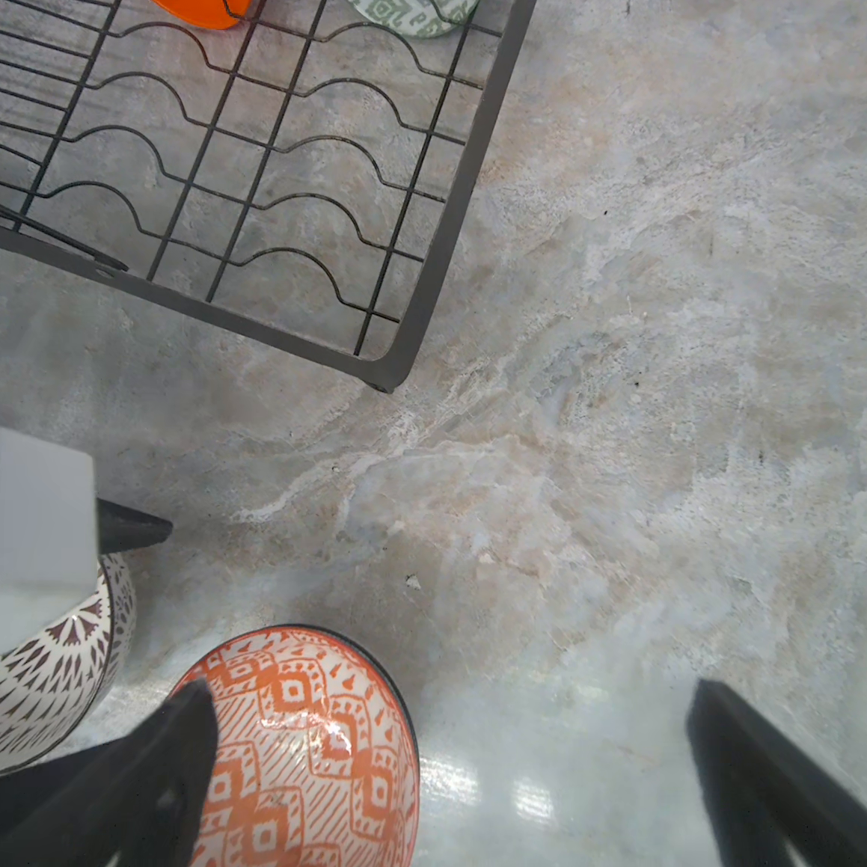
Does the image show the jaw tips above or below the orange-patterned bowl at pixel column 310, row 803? The jaw tips appear above the orange-patterned bowl at pixel column 310, row 803 in the image.
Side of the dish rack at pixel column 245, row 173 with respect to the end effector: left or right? I'd say left.
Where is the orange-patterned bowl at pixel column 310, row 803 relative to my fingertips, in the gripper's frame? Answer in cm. It's 5.0 centimetres left, 10.6 centimetres down and 4.1 centimetres forward.
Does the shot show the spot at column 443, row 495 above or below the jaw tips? The spot at column 443, row 495 appears above the jaw tips in the shot.
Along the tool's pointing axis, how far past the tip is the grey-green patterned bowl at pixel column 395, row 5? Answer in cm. Roughly 32.6 centimetres.
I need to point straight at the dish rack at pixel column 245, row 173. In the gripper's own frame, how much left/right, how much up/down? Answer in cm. Aligning the claw with the dish rack at pixel column 245, row 173 in gripper coordinates takes 12.7 centimetres left and 7.6 centimetres up.
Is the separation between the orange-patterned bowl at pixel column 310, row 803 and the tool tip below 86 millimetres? Nope.
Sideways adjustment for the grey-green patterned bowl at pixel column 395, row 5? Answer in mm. About 32 millimetres left.
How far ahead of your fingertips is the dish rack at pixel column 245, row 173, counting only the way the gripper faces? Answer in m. That'd be 0.288 metres.
